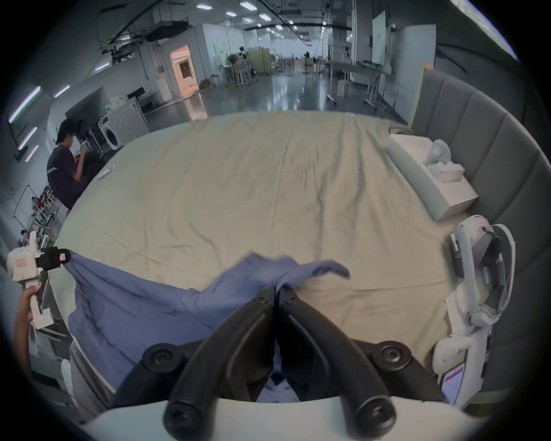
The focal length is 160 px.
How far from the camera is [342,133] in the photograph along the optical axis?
1.639 feet

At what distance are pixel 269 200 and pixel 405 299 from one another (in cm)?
32.5

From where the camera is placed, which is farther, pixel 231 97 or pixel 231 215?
pixel 231 97

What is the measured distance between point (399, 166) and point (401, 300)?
36.2 centimetres

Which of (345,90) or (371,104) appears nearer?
(371,104)

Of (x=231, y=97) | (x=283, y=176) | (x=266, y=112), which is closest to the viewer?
(x=283, y=176)

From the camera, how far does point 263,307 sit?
79 millimetres

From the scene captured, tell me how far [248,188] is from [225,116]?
60.4 cm

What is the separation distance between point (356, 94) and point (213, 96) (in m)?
3.79

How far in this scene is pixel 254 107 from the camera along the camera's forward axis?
2.35 m

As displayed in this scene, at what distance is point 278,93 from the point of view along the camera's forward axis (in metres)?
2.84

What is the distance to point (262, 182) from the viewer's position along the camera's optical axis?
374mm

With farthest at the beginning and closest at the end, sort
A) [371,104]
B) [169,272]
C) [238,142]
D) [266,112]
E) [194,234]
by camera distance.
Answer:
[371,104]
[266,112]
[238,142]
[194,234]
[169,272]

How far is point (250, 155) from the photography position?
44.4 cm

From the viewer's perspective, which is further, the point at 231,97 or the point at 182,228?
the point at 231,97

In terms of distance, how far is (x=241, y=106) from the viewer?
8.142ft

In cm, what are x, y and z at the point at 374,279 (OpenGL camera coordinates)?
(16.4, -9.7, -22.7)

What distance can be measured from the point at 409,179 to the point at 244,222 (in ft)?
1.43

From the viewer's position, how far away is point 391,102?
2.16m

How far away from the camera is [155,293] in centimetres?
22.2

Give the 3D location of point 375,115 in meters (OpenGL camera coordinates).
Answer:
(1.558, 1.636, -1.897)

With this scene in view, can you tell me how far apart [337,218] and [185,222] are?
12.50 inches

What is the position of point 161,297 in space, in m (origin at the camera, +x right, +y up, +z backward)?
(-0.198, -0.133, -0.220)
